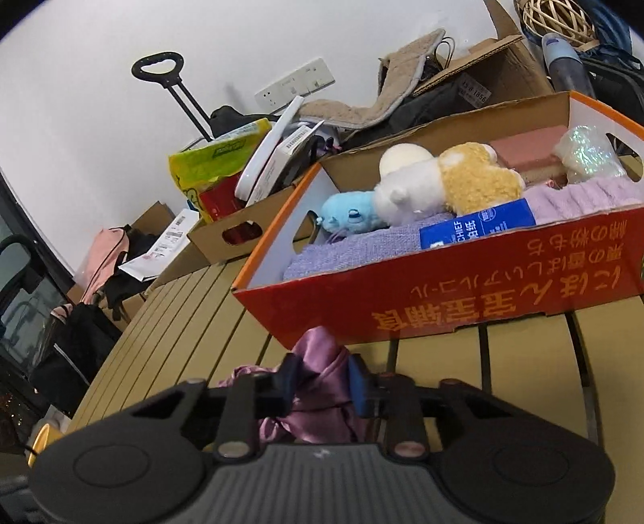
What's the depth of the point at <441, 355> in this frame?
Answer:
16.7 centimetres from the camera.
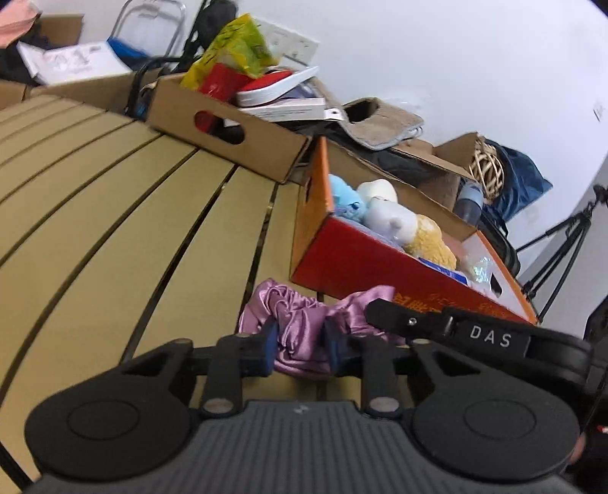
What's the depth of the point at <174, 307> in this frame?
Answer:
16.6 centimetres from the camera.
